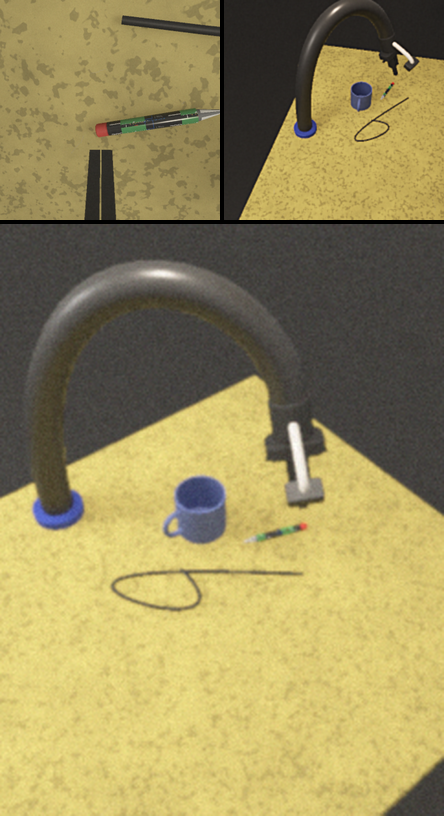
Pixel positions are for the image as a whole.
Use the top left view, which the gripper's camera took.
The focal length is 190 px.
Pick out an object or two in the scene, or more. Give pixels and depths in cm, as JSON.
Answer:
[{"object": "marker", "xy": [155, 121], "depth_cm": 17.3}]

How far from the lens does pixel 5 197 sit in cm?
24.6

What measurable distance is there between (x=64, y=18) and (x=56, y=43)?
0.075 feet

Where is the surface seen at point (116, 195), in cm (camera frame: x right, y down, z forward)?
(0.7, 10.0, 22.3)

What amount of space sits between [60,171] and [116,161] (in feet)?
0.224

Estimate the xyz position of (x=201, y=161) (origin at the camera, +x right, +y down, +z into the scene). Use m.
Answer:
(0.092, 0.052, 0.196)

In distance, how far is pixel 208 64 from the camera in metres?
0.165

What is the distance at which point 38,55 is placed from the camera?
178 millimetres

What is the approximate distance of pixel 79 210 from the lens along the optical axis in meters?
0.237

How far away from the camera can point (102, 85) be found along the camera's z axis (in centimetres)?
18.1

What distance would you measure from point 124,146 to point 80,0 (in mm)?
141

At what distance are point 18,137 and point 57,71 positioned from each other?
3.59 inches

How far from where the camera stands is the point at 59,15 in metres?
0.165

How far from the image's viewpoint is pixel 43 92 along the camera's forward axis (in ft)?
0.624

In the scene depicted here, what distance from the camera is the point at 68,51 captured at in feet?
0.571
